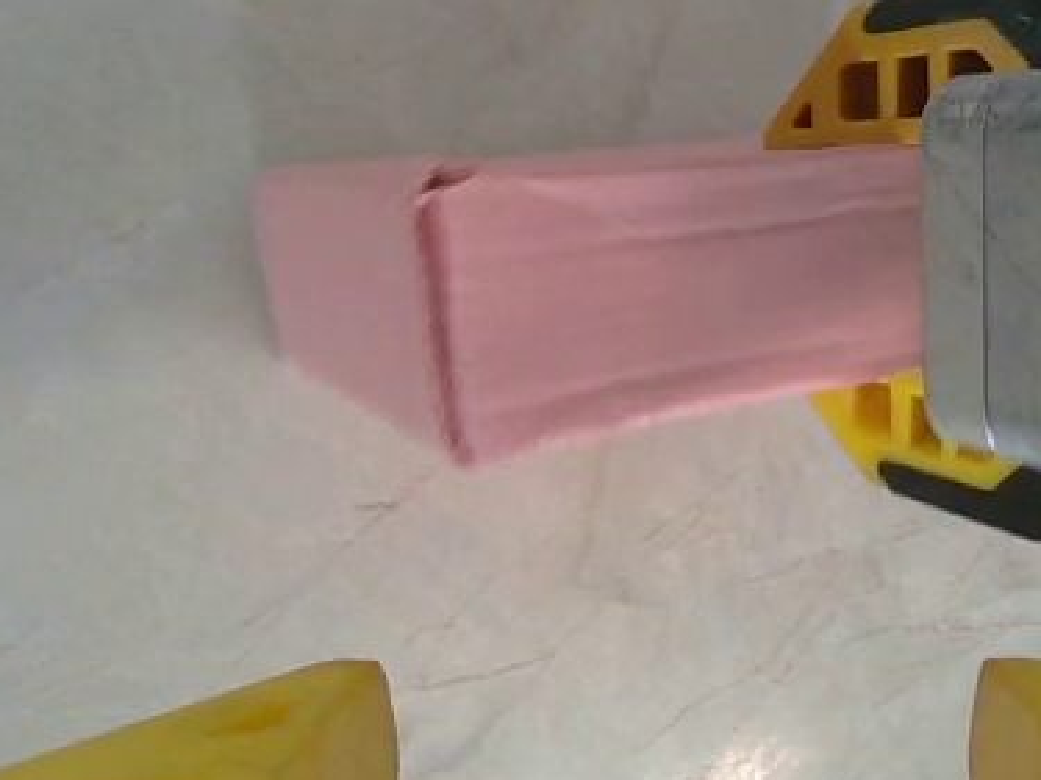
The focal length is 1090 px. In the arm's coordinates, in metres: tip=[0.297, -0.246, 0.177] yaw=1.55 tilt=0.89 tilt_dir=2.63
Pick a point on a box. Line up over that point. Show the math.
Box: pixel (606, 306)
Going straight down, the gripper lands at: (294, 683)
Gap right in the image ≈ 0.017 m
Gap up in the image ≈ 0.053 m
Image right, in the arm's axes = (cos(yaw), sin(yaw)) = (cos(1.55), sin(1.55)) = (0.021, 1.000)
Image up, in the arm's axes = (-sin(yaw), cos(yaw)) = (-1.000, 0.021)
Move = gap right × image right + gap up × image up = 0.017 × (0.021, 1.000) + 0.053 × (-1.000, 0.021) = (-0.053, 0.018) m
Goal = tip + move = (0.297, -0.246) + (-0.053, 0.018) = (0.244, -0.228) m
Distance to move = √((-0.053)² + 0.018²) = 0.056 m
Lined up before moving (within 0.02 m)? 0.056 ≥ 0.02, so no
